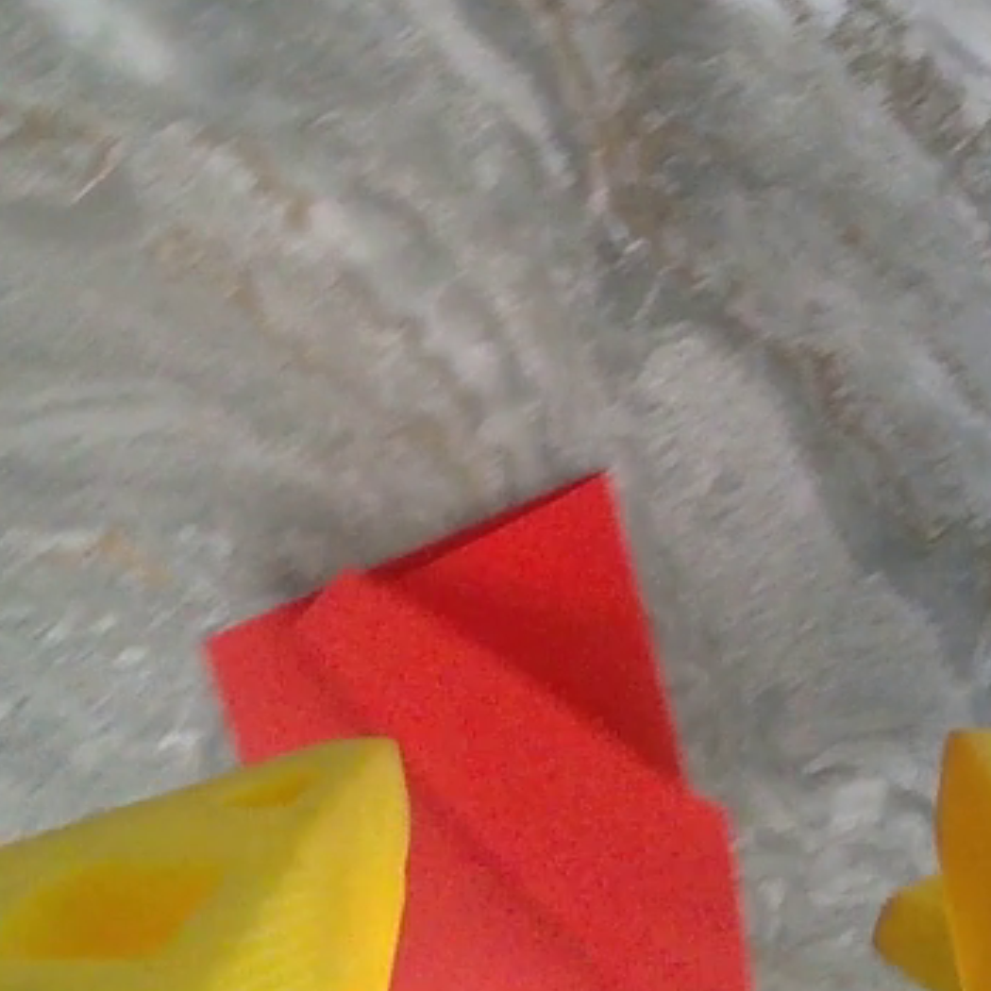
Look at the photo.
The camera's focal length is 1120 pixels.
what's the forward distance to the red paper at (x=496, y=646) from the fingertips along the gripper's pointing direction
0.118 m

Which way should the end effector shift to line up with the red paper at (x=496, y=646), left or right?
left

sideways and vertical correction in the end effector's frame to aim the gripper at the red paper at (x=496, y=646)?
left 0.035 m / down 0.081 m

